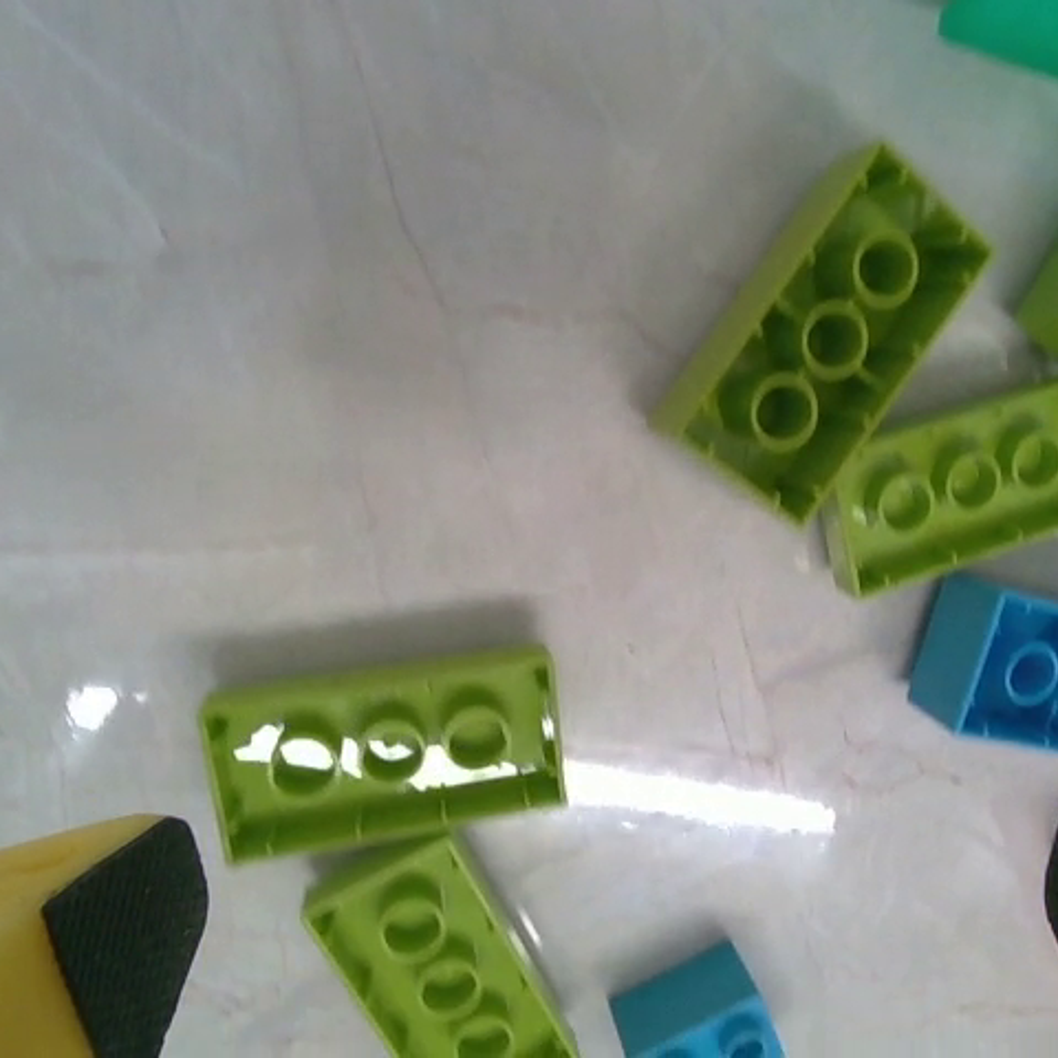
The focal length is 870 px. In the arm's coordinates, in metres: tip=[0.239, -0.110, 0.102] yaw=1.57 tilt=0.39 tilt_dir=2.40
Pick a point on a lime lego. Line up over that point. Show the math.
Lime lego: at (382, 750)
Where the gripper would land: (513, 649)
Offset right in the picture ≈ -0.026 m
Offset up in the picture ≈ -0.018 m
Picture right, in the arm's axes = (cos(yaw), sin(yaw)) = (cos(1.57), sin(1.57)) = (0.001, 1.000)
Picture up, in the arm's axes = (-sin(yaw), cos(yaw)) = (-1.000, 0.001)
Move = offset right · picture right + offset up · picture up = -0.026 · (0.001, 1.000) + (-0.018) · (-1.000, 0.001) = (0.018, -0.026) m
Target = tip + move = (0.239, -0.110) + (0.018, -0.026) = (0.257, -0.136) m
Distance to move = √(0.018² + (-0.026)²) = 0.032 m
Already lined up (within 0.02 m)? 0.032 ≥ 0.02, so no
